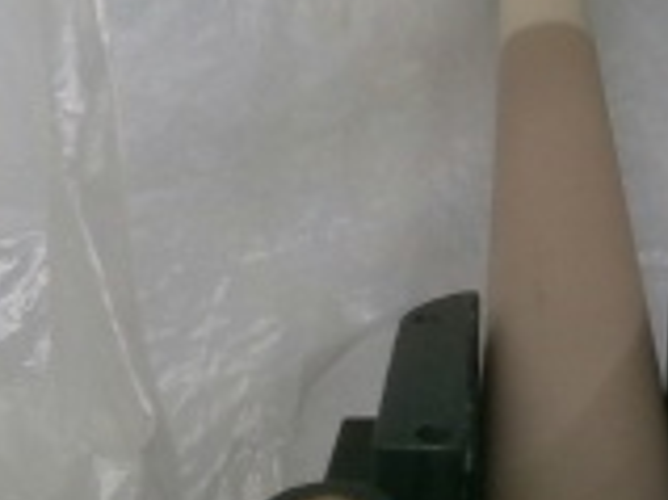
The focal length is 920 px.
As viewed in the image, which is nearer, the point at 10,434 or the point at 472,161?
the point at 10,434

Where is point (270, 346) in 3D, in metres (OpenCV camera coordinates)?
(-0.009, 0.014, 0.134)

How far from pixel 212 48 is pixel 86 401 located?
0.223 ft

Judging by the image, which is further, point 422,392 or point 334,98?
point 334,98

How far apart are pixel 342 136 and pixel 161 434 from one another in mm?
58

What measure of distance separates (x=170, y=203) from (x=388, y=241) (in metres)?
0.035

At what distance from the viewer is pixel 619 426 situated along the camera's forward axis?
8.3 centimetres

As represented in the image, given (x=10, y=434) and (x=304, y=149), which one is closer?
(x=10, y=434)

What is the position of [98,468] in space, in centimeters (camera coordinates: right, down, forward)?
(-3.0, 2.9, 12.3)

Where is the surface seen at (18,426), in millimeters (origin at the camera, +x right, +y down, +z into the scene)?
(-41, 24, 129)

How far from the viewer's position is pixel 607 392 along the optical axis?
8.6cm

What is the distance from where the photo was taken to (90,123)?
0.519ft

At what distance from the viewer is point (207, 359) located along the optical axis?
0.133m

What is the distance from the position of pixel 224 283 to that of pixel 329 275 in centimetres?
1.6

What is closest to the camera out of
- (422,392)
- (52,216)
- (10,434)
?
(422,392)

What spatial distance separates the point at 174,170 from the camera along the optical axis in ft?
0.502

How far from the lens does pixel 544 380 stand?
0.088 metres

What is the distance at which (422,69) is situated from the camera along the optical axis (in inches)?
6.39

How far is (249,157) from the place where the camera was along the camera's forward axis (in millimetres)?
154

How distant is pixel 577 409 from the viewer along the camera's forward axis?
0.279 ft

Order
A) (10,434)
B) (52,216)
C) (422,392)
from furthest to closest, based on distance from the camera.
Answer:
(52,216) > (10,434) > (422,392)

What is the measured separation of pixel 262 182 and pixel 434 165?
2.8 cm
